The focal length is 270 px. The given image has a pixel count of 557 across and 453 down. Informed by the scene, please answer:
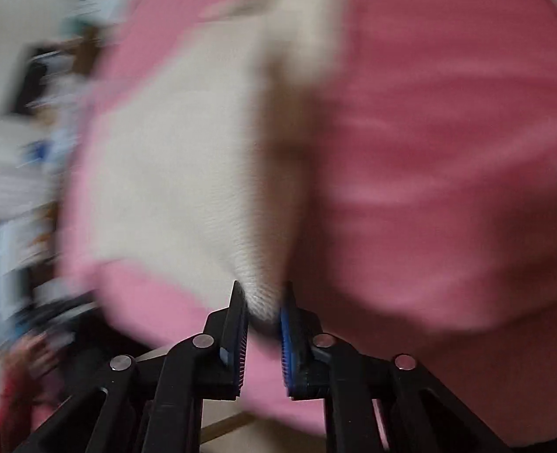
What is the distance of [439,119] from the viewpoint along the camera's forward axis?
0.344ft

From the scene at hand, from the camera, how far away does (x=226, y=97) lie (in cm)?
16.8

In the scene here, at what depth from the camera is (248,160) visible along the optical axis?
146 millimetres

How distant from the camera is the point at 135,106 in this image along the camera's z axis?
0.860ft

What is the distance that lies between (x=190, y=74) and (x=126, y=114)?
0.137 metres

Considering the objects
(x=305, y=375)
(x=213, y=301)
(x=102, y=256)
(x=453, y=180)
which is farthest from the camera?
(x=102, y=256)

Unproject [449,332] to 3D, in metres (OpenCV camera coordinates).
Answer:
(0.079, 0.048, 0.099)

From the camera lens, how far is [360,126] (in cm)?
12.6

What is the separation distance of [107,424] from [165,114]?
0.243 metres

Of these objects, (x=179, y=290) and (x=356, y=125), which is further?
(x=179, y=290)

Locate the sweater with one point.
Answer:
(190, 166)

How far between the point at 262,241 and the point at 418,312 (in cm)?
8.0

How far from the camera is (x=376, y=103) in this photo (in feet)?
0.400

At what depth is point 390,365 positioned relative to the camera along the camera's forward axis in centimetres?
6.7

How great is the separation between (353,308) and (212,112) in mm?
155

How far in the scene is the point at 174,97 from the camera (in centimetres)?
21.2

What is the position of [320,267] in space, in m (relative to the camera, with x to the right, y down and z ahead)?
(0.021, 0.021, 0.135)

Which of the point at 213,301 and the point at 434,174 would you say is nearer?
the point at 434,174
